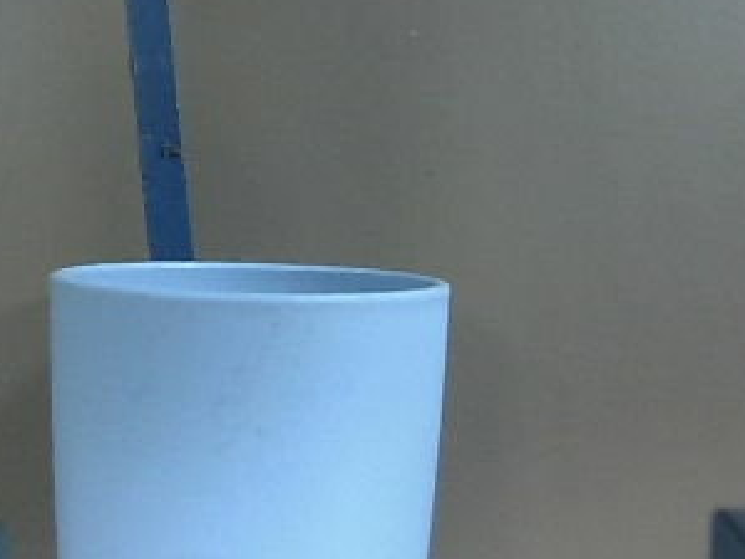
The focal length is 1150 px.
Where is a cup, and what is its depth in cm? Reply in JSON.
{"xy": [247, 411], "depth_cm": 21.9}
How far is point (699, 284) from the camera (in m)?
0.319
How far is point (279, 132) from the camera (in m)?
0.309
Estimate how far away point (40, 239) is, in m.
0.298
